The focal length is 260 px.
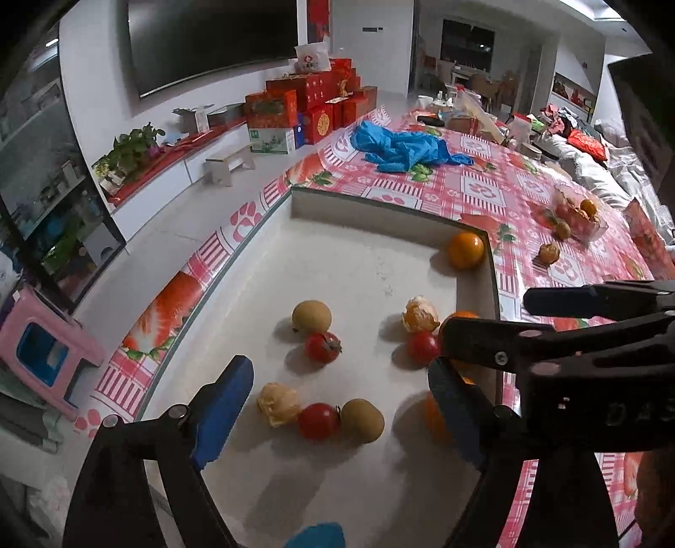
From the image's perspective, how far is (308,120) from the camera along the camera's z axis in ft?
5.441

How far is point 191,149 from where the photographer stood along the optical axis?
120.7 centimetres

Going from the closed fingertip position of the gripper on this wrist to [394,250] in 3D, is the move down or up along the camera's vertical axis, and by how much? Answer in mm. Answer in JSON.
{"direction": "up", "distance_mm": 72}

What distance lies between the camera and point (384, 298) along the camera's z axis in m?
0.213

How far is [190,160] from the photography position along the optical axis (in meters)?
1.256

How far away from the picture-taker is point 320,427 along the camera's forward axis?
0.435 ft

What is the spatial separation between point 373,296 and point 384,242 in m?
0.069

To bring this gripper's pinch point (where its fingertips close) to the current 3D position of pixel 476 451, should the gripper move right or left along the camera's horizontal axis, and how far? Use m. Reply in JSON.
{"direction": "right", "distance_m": 0.039}

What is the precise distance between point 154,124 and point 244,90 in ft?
3.145

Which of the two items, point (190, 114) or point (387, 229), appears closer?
point (387, 229)

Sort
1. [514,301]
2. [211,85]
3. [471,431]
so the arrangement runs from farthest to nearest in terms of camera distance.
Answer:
[211,85], [514,301], [471,431]

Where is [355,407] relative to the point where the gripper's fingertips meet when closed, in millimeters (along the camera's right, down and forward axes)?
(9, 33, 7)

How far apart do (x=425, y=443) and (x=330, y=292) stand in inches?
5.46

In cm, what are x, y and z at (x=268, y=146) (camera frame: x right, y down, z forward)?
(-53.5, -106.4, 169.3)

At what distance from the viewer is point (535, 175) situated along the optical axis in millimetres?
429

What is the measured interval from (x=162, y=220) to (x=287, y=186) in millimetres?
1380

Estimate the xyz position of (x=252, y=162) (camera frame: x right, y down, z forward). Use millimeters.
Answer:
(-600, -860, 1567)

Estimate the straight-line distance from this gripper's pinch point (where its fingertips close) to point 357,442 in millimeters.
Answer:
64

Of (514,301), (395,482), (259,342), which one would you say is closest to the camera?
(395,482)

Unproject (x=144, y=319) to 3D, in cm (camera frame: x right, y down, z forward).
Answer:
(-15.1, 2.4, 16.0)

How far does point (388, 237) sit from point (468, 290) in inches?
3.79

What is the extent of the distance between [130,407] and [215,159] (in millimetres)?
1618

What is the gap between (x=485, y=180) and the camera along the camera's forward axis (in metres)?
0.376

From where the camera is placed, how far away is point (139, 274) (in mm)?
984

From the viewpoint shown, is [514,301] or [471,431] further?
[514,301]

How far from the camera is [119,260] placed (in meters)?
1.012
